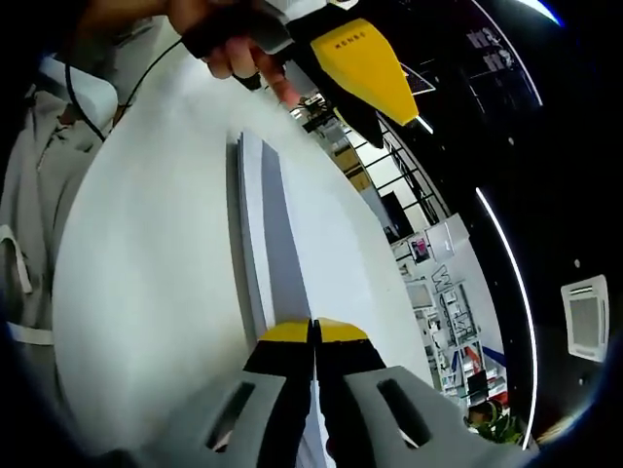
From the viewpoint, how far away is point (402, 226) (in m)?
5.212

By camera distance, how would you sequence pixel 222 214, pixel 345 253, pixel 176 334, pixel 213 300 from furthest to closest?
1. pixel 345 253
2. pixel 222 214
3. pixel 213 300
4. pixel 176 334

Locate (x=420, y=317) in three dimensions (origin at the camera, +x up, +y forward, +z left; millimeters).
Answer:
(-1167, 2322, -1453)

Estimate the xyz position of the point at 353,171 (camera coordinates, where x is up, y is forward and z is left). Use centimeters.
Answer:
(169.9, 559.4, -117.8)

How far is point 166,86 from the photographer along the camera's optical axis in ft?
0.374

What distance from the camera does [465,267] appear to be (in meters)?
4.005

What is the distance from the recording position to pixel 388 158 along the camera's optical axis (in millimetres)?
5554

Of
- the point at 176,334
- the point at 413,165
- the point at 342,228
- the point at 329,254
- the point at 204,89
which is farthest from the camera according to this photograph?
the point at 413,165

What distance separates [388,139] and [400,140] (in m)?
0.376

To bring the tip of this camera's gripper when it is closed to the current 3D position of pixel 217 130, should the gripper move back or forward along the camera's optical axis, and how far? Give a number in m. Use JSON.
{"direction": "forward", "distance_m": 0.036}

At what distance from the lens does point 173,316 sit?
0.071 metres

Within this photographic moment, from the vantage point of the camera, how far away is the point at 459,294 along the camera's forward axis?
3.888 meters

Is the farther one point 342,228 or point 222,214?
point 342,228

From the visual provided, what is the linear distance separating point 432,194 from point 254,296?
6.171m

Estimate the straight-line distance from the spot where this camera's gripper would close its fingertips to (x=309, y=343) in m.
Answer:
0.047

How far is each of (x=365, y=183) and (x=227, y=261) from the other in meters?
5.630

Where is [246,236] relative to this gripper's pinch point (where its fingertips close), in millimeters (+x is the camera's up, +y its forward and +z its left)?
(52, 3, 54)

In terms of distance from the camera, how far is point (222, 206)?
13.3 centimetres

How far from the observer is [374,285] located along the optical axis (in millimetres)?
401

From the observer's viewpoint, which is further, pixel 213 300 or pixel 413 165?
pixel 413 165

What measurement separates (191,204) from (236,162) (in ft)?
0.259

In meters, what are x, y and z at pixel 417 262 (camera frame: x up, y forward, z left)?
(-0.475, 2.757, -1.561)

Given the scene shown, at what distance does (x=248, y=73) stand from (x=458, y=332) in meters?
5.642

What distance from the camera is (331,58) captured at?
0.060 metres

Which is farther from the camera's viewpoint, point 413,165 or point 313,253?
point 413,165

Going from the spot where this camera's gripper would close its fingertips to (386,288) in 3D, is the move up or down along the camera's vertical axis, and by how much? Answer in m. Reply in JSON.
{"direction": "down", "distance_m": 0.099}

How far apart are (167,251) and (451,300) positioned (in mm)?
5240
